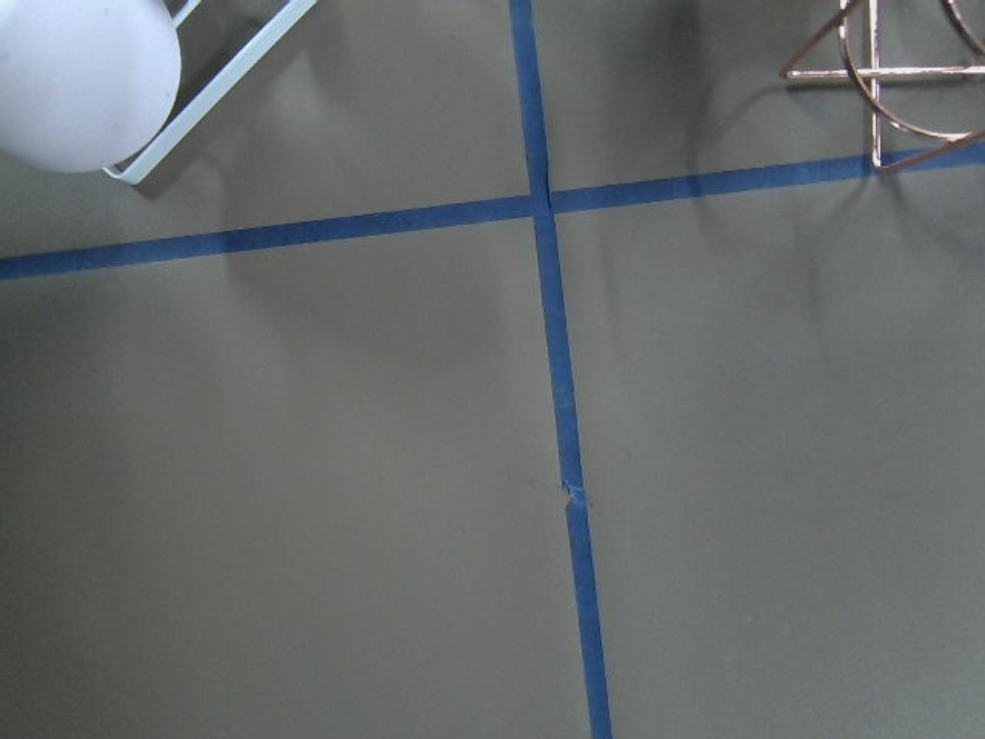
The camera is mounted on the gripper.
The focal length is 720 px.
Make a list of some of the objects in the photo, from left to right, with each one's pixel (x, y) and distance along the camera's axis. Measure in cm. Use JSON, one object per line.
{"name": "white round lamp", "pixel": [85, 85], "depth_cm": 21.3}
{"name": "copper wire stand", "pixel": [868, 82], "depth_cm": 32.1}

